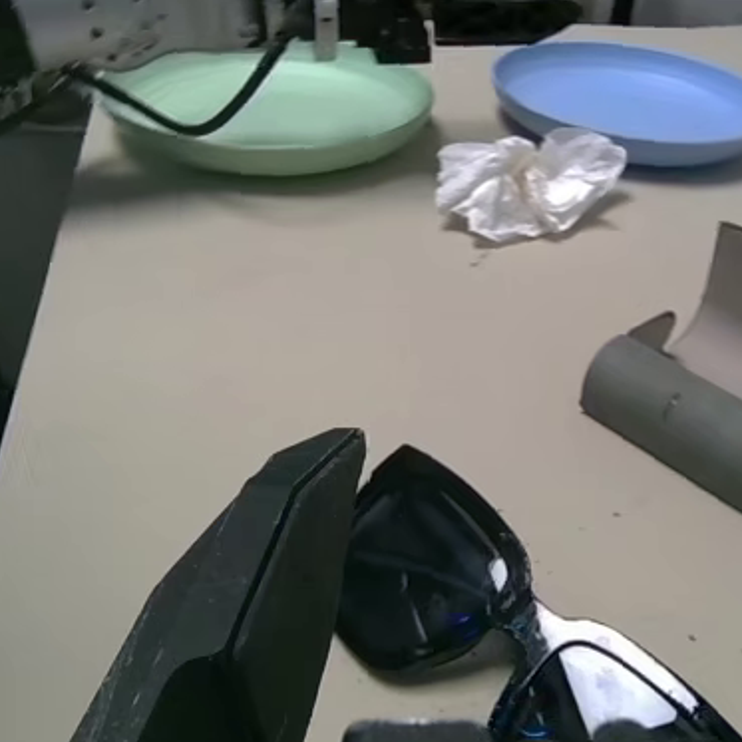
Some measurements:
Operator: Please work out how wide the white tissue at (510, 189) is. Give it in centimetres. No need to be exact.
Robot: 5 cm
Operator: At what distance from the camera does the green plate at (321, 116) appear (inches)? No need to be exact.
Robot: 19 in
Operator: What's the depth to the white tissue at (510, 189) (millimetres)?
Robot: 392 mm
